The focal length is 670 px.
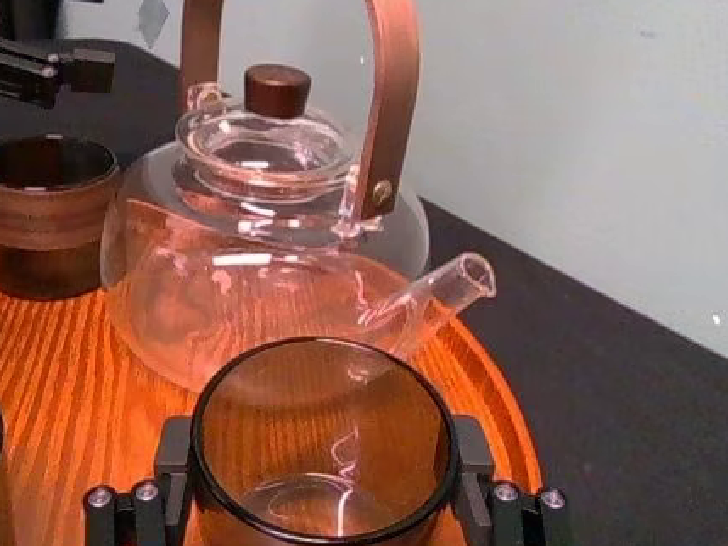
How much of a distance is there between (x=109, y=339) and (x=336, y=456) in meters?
0.14

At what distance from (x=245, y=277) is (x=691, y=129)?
25.5cm

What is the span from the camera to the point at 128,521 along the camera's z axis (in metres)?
0.15

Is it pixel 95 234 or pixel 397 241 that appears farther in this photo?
pixel 95 234

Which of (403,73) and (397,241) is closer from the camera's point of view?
(403,73)

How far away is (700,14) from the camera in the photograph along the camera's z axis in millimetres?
340

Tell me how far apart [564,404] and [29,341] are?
0.773ft

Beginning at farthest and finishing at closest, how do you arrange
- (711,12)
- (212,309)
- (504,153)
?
(504,153)
(711,12)
(212,309)

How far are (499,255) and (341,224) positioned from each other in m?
0.21

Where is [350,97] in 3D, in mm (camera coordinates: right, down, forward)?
(-11, -140, 529)

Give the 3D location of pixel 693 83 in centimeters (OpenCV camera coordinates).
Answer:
(16.6, -9.7, 35.1)

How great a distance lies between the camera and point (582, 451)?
0.930 ft

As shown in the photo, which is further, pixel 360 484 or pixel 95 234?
pixel 95 234

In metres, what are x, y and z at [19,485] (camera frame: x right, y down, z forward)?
(-0.115, 0.071, 0.215)

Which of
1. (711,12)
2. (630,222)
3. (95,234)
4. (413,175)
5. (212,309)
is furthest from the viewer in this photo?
(413,175)

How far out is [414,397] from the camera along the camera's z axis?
0.613 ft

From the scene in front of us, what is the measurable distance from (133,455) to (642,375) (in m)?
0.24

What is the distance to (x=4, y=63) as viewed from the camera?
25.9 cm

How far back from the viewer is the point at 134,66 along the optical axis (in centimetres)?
69.6

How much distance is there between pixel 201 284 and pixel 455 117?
0.28 m

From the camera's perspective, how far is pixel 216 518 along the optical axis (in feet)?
0.52

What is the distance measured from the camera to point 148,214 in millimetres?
249

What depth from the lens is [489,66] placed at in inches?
16.96
